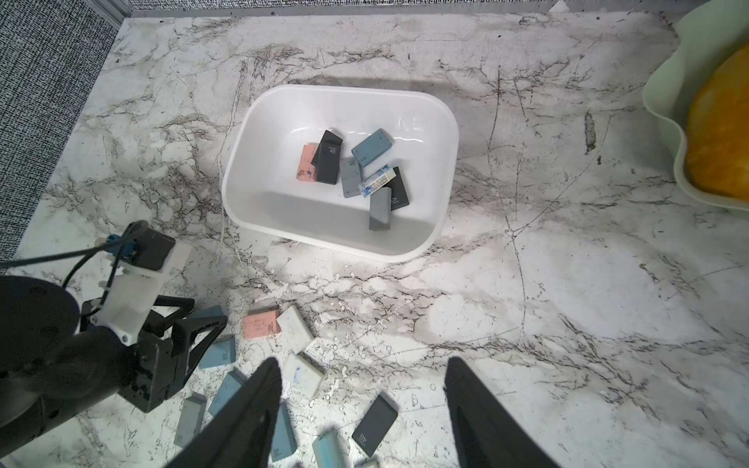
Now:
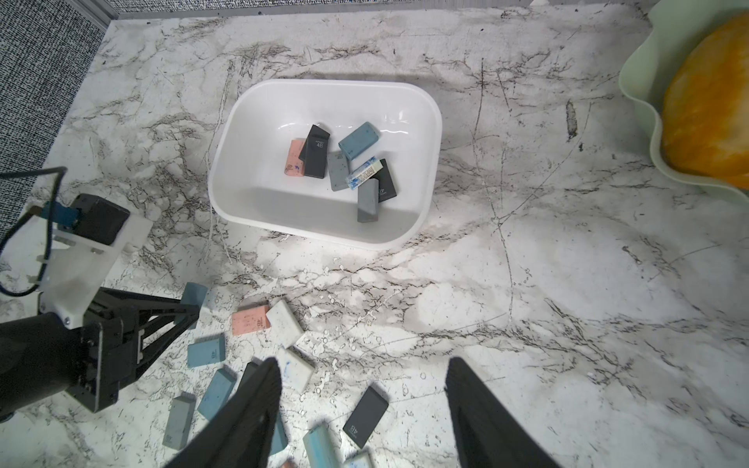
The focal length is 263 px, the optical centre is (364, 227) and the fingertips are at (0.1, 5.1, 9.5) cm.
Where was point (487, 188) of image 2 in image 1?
[502, 199]
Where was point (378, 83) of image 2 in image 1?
[392, 91]
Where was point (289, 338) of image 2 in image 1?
[299, 344]
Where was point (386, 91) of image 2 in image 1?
[399, 99]
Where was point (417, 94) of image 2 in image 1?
[432, 103]
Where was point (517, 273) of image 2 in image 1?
[530, 288]
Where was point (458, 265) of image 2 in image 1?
[470, 276]
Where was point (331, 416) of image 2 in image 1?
[339, 423]
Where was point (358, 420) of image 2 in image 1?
[366, 428]
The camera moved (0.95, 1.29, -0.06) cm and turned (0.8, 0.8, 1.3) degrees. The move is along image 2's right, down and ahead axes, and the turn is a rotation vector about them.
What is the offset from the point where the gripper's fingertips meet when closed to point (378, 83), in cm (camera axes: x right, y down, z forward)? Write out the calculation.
Same point in image 1: (392, 91)
Lens distortion: small
Without the rotation = (392, 91) rotated by (-0.8, -0.8, -1.3) degrees = (385, 95)
Shift in y = 95 - 83 = 12 px
Pixels from centre = 95 - 227 = -132 px
Depth = (focal length × move down - pixels from centre × move ahead) / shift = (263 × 1.29 - (-132) × (-0.06)) / 12 = (339.27 - 7.92) / 12 = 331.35 / 12 = 27.6 cm
Right of the camera ≈ 1.5 cm
Down from the camera ≈ -14.1 cm
Offset = (right, down, depth) - fingertips = (1.5, -14.1, 27.6) - (0.1, 5.1, 9.5) = (1.4, -19.2, 18.1) cm
Between the fingers? no
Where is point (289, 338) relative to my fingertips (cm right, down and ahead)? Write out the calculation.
Same point in image 1: (299, 344)
Lens distortion: small
Without the rotation = (299, 344) rotated by (-0.8, -0.8, -1.3) degrees = (297, 350)
Shift in y = 350 - 338 = 12 px
Pixels from centre = 350 - 227 = 123 px
Depth = (focal length × move down - pixels from centre × move ahead) / shift = (263 × 1.29 - 123 × (-0.06)) / 12 = (339.27 - (-7.38)) / 12 = 346.65 / 12 = 28.9 cm
Right of the camera ≈ -8.3 cm
Down from the camera ≈ 11.4 cm
Offset = (right, down, depth) - fingertips = (-8.3, 11.4, 28.9) - (0.1, 5.1, 9.5) = (-8.4, 6.3, 19.4) cm
Between the fingers? no
